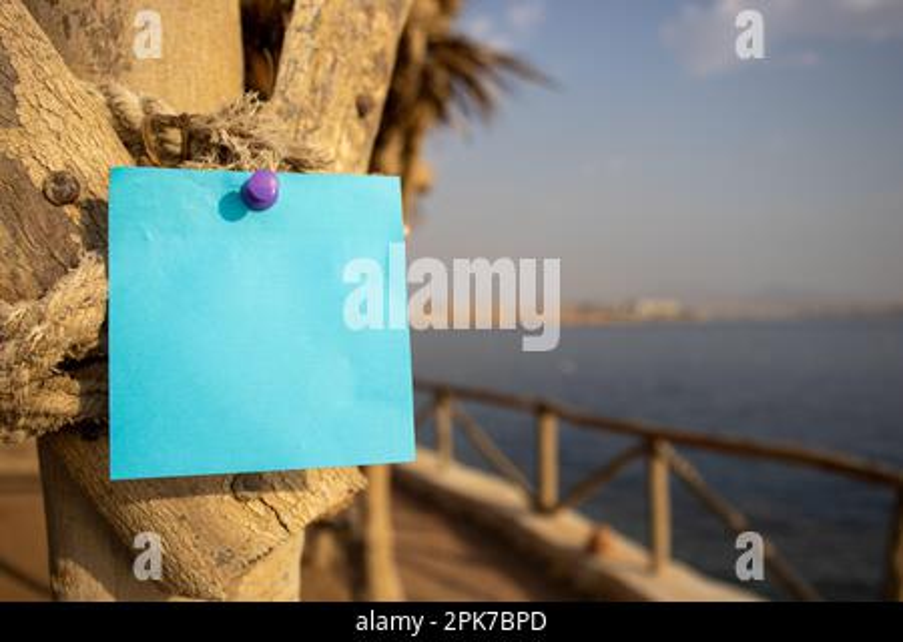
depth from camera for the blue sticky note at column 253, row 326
22.6 cm
